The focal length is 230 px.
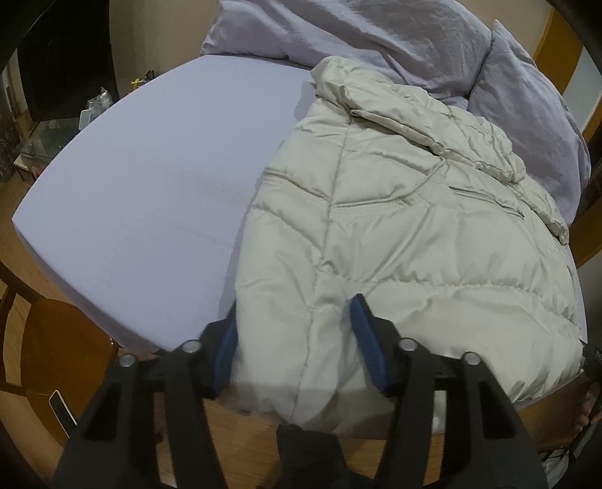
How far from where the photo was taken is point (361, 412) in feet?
0.257

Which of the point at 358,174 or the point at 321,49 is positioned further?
the point at 321,49

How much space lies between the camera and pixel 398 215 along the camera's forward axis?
0.487 feet

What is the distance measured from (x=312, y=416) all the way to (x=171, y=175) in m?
0.199

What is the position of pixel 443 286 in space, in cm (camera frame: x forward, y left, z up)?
(13.0, -9.4, -2.8)

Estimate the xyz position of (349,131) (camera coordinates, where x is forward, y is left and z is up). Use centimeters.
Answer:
(20.2, -4.8, 10.9)

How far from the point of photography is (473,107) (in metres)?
0.364

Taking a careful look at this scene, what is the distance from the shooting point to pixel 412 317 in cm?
11.6

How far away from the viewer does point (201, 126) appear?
0.213 meters

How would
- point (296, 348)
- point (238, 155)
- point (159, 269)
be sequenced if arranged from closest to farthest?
1. point (296, 348)
2. point (159, 269)
3. point (238, 155)

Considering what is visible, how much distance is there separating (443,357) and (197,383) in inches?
3.59

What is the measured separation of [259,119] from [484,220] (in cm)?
25.3

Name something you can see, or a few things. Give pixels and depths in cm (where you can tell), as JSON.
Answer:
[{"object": "cream puffer jacket", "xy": [395, 225], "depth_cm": 14.3}, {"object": "lavender bed sheet", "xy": [150, 187], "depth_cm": 16.2}, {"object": "wooden chair", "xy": [56, 338]}]

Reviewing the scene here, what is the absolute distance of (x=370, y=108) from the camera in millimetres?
193

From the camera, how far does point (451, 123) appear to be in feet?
0.799

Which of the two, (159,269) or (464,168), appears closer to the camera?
(159,269)

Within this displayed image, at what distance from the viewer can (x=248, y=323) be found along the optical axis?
96 millimetres
